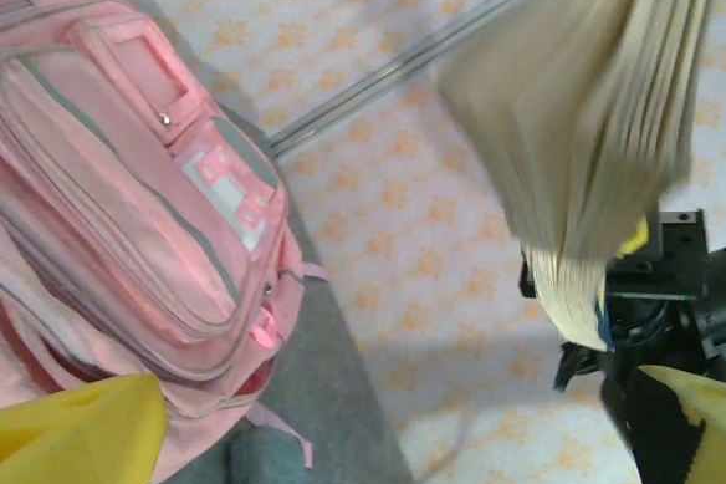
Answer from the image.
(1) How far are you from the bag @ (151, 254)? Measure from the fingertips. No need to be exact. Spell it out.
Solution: twenty-five centimetres
